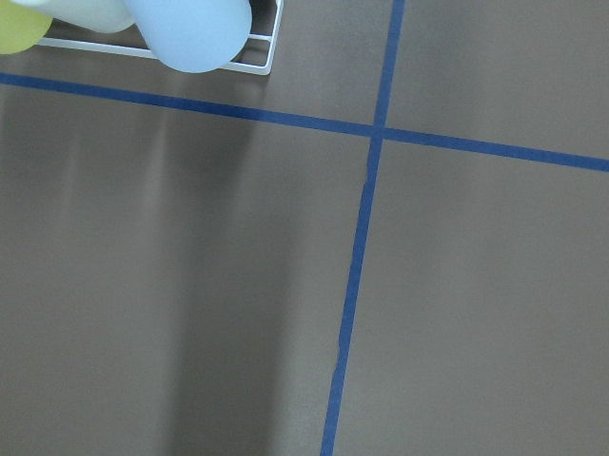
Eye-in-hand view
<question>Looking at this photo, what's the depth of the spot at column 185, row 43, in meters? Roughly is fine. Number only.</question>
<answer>0.27</answer>
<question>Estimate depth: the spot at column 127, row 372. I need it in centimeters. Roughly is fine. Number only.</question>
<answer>37</answer>
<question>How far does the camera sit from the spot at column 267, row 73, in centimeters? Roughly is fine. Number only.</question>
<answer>37</answer>
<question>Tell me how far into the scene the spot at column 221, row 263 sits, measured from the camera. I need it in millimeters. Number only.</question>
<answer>371</answer>
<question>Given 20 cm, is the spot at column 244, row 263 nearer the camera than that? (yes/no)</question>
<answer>No</answer>
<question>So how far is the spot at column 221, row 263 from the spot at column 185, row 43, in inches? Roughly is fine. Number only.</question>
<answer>7</answer>
